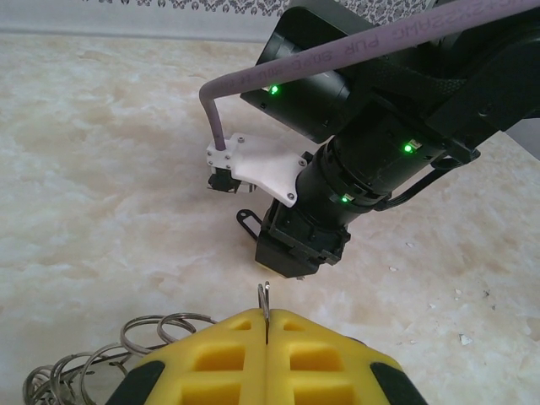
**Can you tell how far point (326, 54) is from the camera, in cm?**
12.5 cm

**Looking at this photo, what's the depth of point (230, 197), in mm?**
386 mm

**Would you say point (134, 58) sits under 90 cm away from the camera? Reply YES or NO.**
YES

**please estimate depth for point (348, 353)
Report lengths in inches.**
2.7 in

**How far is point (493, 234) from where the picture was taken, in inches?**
18.2 in

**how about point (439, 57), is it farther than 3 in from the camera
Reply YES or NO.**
YES

